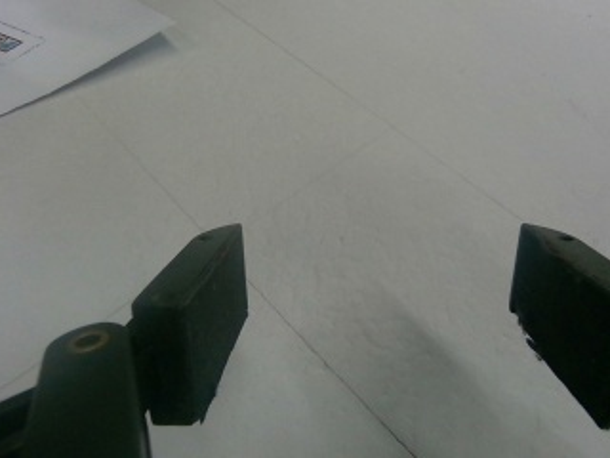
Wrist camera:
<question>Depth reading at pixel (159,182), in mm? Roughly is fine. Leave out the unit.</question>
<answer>159</answer>
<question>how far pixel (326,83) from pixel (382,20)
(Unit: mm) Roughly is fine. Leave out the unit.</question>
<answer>68</answer>
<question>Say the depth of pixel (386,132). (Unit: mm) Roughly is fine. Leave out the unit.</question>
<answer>179</answer>
